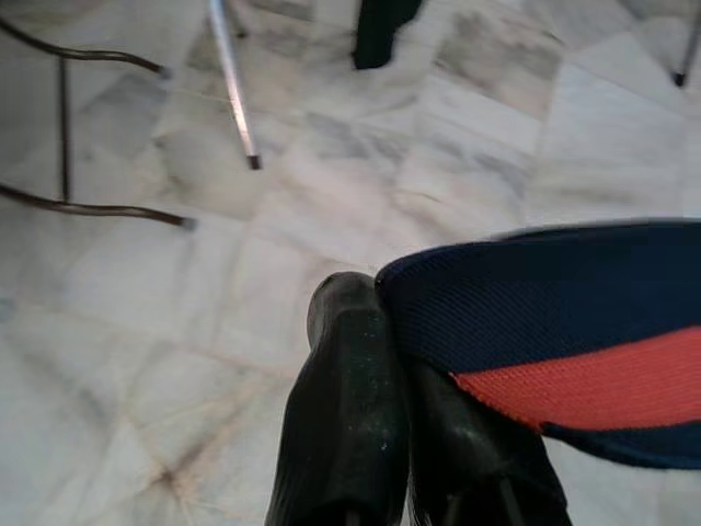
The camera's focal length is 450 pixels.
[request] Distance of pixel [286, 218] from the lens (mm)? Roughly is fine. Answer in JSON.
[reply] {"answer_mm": 952}
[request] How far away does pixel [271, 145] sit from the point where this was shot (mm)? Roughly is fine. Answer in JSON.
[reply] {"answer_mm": 1030}
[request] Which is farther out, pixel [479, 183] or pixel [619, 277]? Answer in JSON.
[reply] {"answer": "pixel [479, 183]"}
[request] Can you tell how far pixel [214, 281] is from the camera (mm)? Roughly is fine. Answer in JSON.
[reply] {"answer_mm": 905}
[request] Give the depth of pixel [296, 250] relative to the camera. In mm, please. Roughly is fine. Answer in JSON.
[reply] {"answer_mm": 926}
